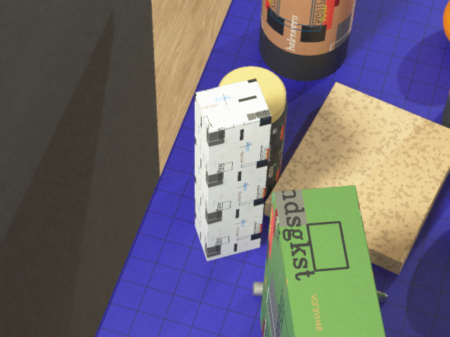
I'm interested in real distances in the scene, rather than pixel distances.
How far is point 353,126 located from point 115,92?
51.7cm

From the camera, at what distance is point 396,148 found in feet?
3.493

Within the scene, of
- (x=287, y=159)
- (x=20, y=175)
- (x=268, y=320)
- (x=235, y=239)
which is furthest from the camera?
(x=20, y=175)

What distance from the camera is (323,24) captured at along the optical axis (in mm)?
1065

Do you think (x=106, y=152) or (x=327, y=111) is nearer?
(x=327, y=111)

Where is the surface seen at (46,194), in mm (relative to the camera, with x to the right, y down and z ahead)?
(-205, 29, 1337)

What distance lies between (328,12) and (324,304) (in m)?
0.362

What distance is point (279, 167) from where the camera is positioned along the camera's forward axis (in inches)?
40.84

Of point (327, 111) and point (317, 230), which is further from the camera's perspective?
point (327, 111)

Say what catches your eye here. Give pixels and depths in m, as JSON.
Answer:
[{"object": "box", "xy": [230, 167], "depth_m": 0.906}]

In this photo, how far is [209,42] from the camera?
2.354 meters

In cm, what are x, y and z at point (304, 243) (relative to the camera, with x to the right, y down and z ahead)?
(5.4, 5.1, 80.0)

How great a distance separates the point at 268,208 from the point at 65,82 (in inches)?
14.25

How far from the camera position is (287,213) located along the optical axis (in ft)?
2.667

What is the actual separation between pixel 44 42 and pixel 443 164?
1.393ft

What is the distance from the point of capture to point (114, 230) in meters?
1.724

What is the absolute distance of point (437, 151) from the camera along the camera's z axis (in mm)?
1064

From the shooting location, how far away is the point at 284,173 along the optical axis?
1.047 metres
